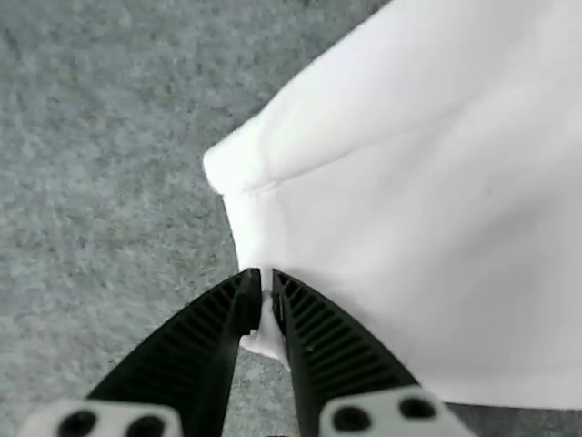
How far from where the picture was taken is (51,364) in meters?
0.17

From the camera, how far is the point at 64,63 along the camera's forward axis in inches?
5.05

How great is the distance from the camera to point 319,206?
13.8 cm

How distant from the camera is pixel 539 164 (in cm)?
12.8

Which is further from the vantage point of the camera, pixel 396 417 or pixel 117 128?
pixel 117 128

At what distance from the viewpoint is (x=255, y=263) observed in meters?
0.14

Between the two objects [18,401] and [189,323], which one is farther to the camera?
[18,401]

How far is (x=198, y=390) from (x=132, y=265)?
0.272 ft

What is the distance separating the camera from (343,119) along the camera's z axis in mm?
126

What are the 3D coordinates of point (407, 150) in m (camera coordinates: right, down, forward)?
(0.040, -0.020, 0.130)

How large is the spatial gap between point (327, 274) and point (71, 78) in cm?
10.5

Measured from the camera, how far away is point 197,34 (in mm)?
125

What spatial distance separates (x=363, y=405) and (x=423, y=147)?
0.08 metres

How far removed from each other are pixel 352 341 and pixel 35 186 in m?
0.12

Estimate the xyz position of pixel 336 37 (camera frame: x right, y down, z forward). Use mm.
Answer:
(17, -52, 124)

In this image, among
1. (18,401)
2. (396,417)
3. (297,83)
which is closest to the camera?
(396,417)

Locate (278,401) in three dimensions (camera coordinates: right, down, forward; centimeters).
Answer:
(-0.1, 7.9, 17.6)

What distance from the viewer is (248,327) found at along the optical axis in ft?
0.40

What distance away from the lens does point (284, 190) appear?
0.451ft

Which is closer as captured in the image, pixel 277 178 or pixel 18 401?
pixel 277 178

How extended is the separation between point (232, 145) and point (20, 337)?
0.400ft

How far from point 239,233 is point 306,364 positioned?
60mm

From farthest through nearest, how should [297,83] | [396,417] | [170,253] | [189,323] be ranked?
[170,253] → [297,83] → [189,323] → [396,417]
